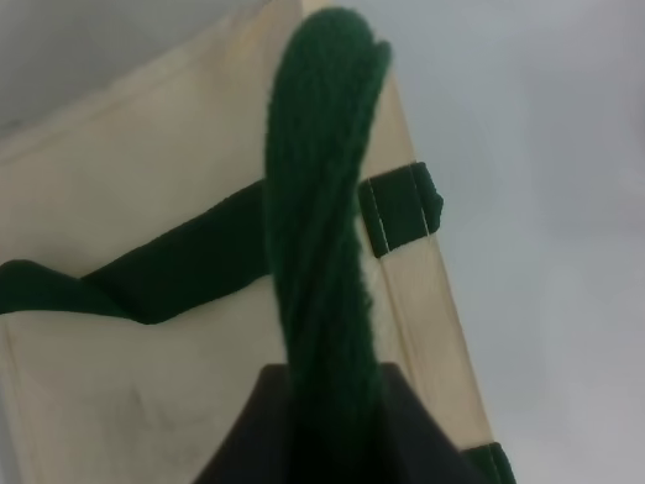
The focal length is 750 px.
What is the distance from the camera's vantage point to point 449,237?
1.419 feet

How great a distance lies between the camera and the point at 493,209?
44.0 cm

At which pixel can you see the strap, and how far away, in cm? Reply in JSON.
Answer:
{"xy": [232, 247], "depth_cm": 39.1}

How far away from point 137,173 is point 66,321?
3.49 inches

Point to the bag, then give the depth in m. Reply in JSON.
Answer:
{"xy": [142, 393], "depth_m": 0.395}

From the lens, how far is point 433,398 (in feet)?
1.327

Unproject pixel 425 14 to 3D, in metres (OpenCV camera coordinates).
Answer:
(0.063, -0.139, 0.458)

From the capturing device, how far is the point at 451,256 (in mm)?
431

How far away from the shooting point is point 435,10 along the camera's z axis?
0.459 m

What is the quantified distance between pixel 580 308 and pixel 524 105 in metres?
0.124

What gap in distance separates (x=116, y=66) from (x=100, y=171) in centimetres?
6.8

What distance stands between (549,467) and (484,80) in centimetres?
22.5

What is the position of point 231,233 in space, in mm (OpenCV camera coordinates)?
(-48, -4, 391)

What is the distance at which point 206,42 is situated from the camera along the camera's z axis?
0.415 m

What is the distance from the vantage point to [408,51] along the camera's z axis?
451 millimetres

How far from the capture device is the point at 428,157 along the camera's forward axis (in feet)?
1.442
